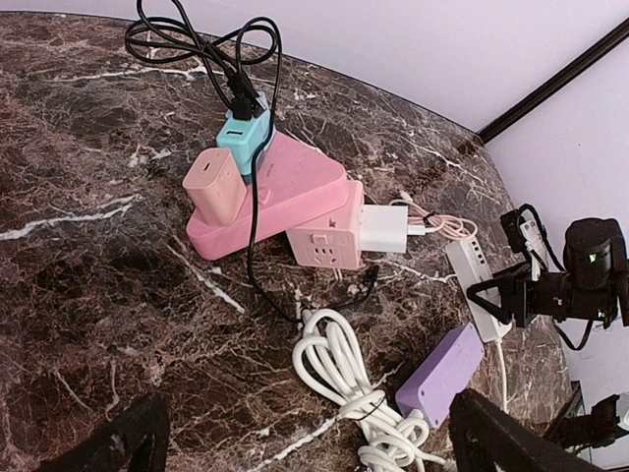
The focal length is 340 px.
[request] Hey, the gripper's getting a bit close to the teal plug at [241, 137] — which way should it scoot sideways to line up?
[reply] left
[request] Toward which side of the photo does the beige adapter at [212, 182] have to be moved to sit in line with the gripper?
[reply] right
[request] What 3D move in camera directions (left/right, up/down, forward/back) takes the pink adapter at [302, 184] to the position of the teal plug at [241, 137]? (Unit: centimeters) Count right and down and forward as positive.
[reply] -4.4, -3.2, -2.4
